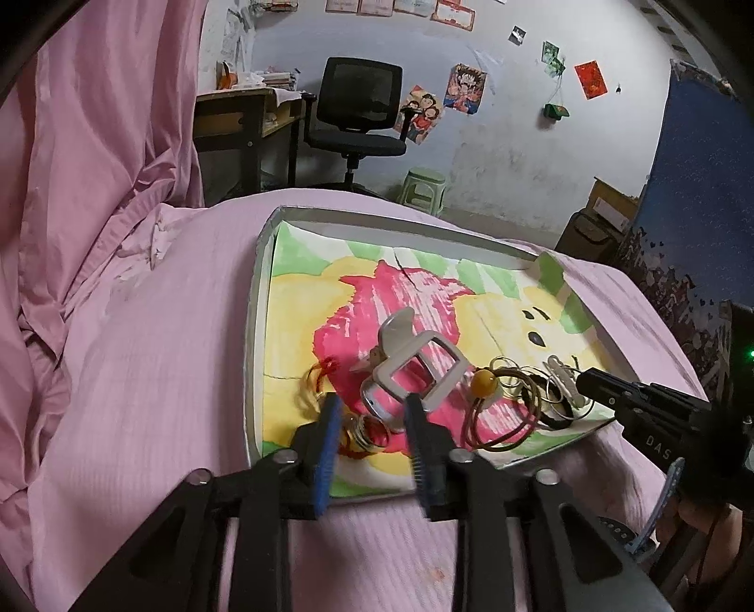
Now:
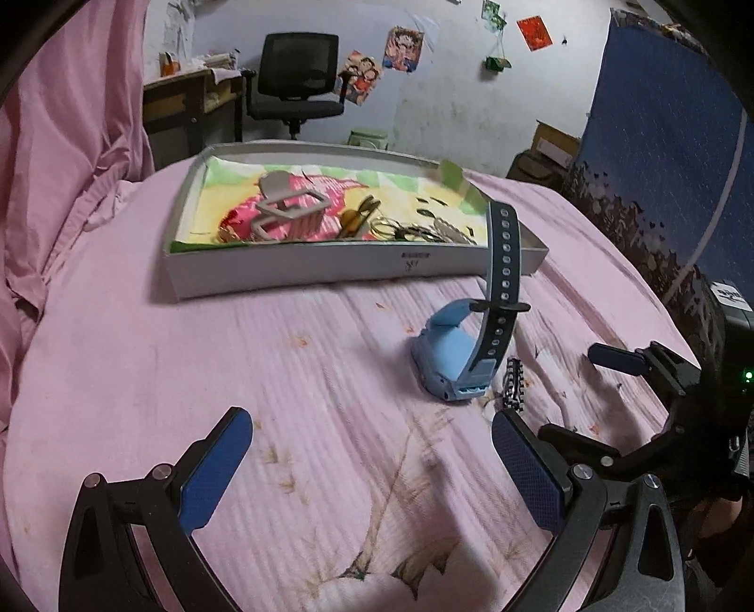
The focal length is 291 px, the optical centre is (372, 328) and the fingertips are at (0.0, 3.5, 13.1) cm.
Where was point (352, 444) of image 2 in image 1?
out of view
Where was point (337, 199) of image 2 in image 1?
[448, 320]
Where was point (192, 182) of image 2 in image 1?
[260, 275]
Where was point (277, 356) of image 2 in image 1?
[412, 594]
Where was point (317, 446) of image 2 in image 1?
out of view
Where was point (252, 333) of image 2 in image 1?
[383, 571]
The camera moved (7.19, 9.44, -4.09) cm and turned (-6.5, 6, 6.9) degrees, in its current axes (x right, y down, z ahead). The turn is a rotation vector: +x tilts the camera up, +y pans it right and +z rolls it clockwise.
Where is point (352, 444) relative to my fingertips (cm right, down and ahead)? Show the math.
Match in image 1: out of view, so can't triangulate
Depth ≈ 11.8 cm
Right of the camera ≈ -0.8 cm
Down from the camera ≈ 5.0 cm
Offset = (right, down, depth) - fingertips = (-0.8, 5.0, 11.8) - (0.0, 3.5, 13.1) = (-0.8, 1.5, -1.3) cm
Between the fingers? maybe
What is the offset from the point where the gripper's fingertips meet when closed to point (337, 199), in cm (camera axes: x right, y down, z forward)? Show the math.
Match in image 1: (448, 320)
Lens distortion: too large to triangulate
Depth ≈ 27.8 cm
Right of the camera ≈ -3.6 cm
Down from the camera ≈ -13.3 cm
Offset = (right, down, depth) - fingertips = (-3.6, -13.3, 27.8) - (0.0, 3.5, 13.1) = (-3.6, -16.8, 14.7) cm
Between the fingers? no
